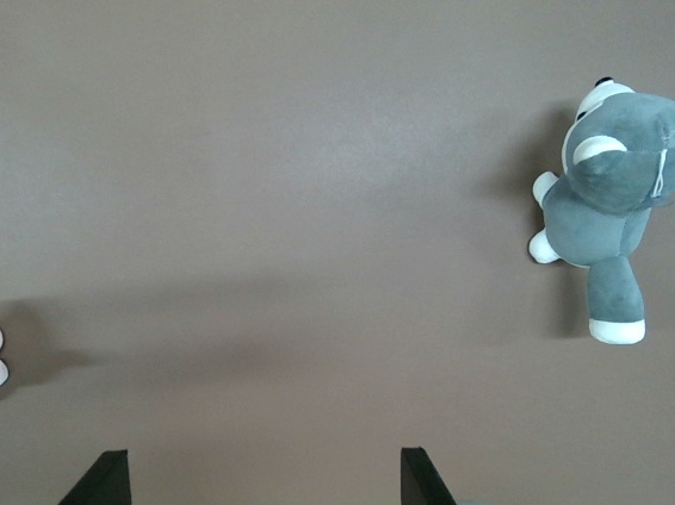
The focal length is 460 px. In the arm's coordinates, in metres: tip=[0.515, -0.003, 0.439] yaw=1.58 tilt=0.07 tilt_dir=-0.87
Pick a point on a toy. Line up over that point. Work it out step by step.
Toy: pixel (618, 175)
Where the gripper would land: (302, 279)
Gap right in the image ≈ 0.300 m
Gap up in the image ≈ 0.117 m
Image right, in the arm's axes = (cos(yaw), sin(yaw)) = (cos(1.58), sin(1.58)) = (-0.009, 1.000)
Image up, in the arm's axes = (-sin(yaw), cos(yaw)) = (-1.000, -0.009)
Move = gap right * image right + gap up * image up = 0.300 * (-0.009, 1.000) + 0.117 * (-1.000, -0.009) = (-0.120, 0.299) m
New position = tip + move = (0.515, -0.003) + (-0.120, 0.299) = (0.395, 0.296) m
Distance to move = sqrt((-0.120)^2 + 0.299^2) = 0.322 m
Already lined up (within 0.02 m)? 0.322 >= 0.02, so no
